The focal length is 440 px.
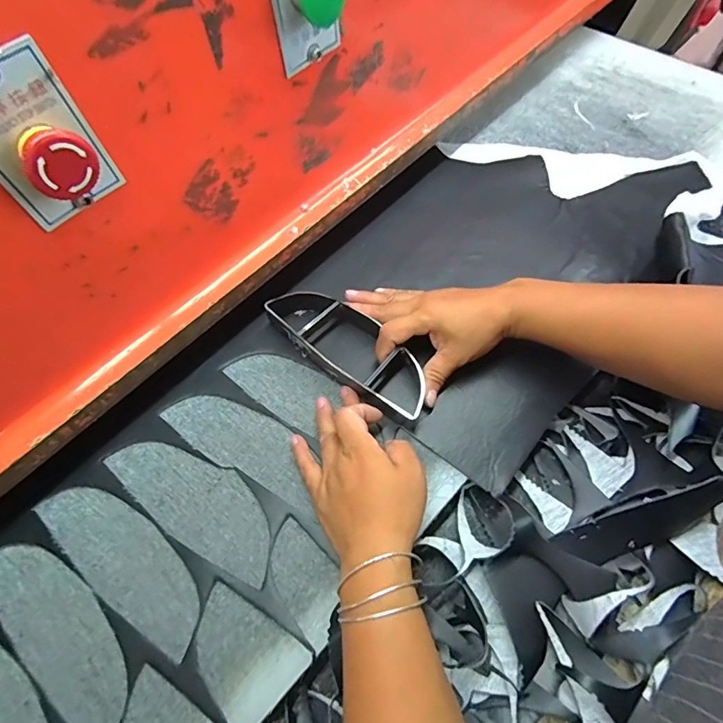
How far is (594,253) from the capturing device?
1.617 feet

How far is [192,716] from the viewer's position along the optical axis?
0.317m

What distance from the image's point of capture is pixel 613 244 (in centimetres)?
49.9

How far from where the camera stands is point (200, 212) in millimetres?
363

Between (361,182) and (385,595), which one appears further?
(361,182)

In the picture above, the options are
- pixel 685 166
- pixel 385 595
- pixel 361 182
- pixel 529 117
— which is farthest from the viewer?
pixel 529 117

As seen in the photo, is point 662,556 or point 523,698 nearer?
point 523,698

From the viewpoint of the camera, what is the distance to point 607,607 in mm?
314

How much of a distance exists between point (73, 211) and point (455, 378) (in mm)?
337

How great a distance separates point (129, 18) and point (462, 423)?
0.376 m

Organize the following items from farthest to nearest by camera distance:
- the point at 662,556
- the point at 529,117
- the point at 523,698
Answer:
the point at 529,117
the point at 662,556
the point at 523,698

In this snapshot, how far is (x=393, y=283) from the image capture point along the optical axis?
0.505 meters

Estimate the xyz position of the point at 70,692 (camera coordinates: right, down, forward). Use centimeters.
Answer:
(-21.8, 24.8, 32.8)

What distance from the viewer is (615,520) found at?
362 millimetres

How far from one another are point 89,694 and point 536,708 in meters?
0.330

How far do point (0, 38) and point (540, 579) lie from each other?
0.484 m

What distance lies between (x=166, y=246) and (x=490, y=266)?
337mm

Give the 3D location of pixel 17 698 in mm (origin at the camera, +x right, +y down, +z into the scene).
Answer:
(-255, 251, 325)

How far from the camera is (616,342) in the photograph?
0.355 metres

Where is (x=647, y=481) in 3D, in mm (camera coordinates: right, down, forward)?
(249, 105, 381)

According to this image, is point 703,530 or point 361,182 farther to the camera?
point 361,182

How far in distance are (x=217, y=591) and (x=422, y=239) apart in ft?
1.371

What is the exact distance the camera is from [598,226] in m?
0.507
